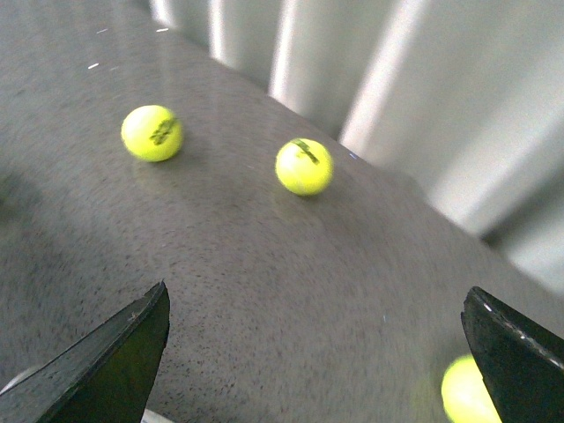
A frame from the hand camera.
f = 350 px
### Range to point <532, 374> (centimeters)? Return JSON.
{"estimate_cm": 7.6}

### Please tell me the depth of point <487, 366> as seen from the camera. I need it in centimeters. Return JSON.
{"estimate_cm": 9.0}

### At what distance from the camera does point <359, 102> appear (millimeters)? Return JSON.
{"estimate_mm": 459}

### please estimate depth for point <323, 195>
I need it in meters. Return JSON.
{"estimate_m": 0.464}

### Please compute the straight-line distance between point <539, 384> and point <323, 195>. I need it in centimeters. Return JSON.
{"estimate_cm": 39.4}

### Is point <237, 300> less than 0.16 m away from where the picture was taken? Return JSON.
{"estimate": false}

